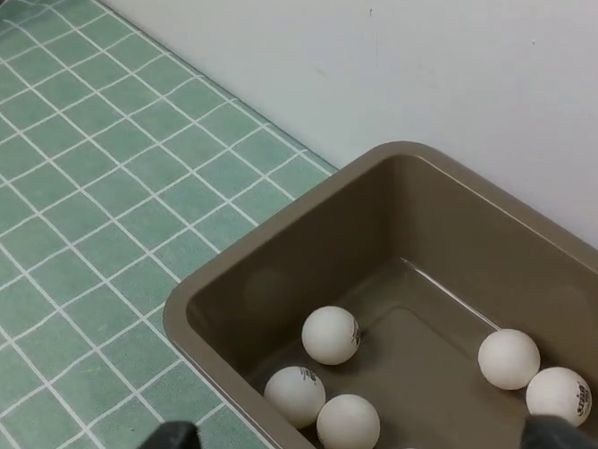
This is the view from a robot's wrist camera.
distance camera to the spot at pixel (239, 436) = 21.3 in.
the spot at pixel (411, 384) depth value = 22.2 in.
measured depth of the spot at pixel (105, 258) = 25.8 in.
the spot at pixel (197, 98) depth estimate = 31.0 in.
the spot at pixel (46, 46) depth value = 33.4 in.
the spot at pixel (239, 436)–the spot at pixel (189, 58) distance = 16.0 in.
